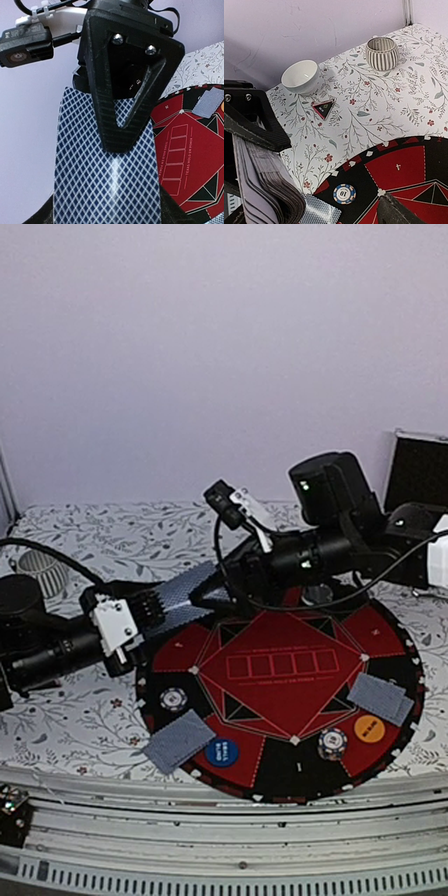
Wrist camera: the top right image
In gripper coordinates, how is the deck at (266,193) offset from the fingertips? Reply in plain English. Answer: Looks like 2.4 cm to the left, 2.7 cm up and 1.4 cm back.
